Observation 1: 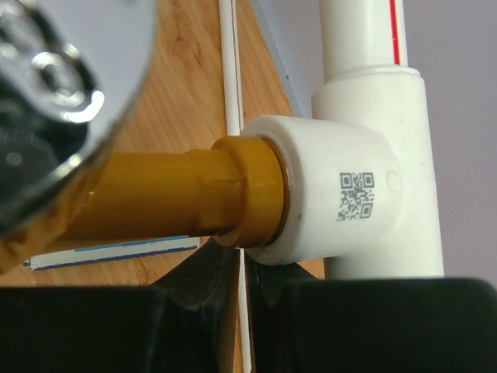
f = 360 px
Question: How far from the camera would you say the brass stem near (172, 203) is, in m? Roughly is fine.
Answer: 0.07

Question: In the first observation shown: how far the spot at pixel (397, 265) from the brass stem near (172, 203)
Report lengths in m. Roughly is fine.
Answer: 0.06

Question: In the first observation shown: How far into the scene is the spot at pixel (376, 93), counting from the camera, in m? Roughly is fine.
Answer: 0.09

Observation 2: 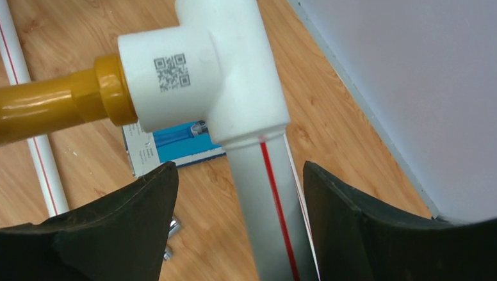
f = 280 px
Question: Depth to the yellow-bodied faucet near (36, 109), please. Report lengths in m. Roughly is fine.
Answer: 0.09

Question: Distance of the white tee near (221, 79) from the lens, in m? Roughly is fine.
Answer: 0.10

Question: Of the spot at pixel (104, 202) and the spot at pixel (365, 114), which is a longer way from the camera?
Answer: spot at pixel (365, 114)

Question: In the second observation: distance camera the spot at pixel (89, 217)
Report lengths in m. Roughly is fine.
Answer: 0.08

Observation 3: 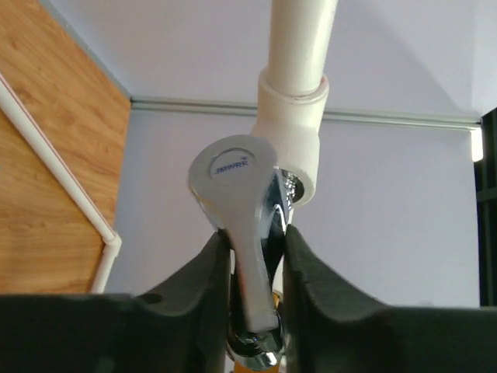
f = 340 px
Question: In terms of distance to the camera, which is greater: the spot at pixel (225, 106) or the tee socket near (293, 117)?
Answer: spot at pixel (225, 106)

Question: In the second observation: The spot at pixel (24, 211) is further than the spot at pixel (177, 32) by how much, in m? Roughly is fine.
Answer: 0.30

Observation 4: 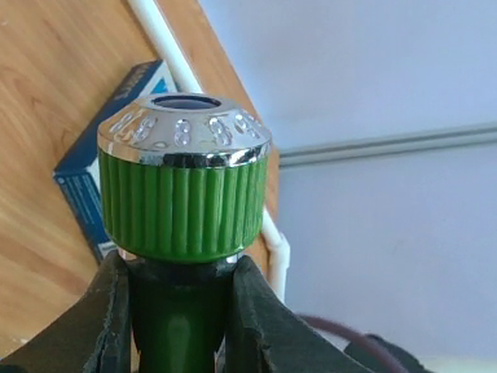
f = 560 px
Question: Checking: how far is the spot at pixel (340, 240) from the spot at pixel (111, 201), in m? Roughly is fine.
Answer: 0.94

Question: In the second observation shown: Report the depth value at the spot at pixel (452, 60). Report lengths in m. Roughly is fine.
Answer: 0.44

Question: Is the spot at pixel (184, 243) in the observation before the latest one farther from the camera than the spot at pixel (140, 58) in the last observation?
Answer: Yes.

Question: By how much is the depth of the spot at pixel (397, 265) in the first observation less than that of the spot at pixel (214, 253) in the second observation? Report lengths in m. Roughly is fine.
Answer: 0.40

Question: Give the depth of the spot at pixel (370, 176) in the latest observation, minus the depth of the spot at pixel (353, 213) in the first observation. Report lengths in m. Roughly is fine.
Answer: 0.99

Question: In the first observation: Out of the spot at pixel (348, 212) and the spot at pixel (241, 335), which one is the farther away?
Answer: spot at pixel (241, 335)

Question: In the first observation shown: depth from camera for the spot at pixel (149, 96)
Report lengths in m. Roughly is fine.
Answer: 0.46

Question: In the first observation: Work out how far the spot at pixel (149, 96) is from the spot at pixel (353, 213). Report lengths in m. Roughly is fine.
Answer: 0.43

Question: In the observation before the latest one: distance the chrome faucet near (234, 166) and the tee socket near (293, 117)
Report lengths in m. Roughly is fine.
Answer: 0.05

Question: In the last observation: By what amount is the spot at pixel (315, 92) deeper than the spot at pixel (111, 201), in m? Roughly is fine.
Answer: 0.84

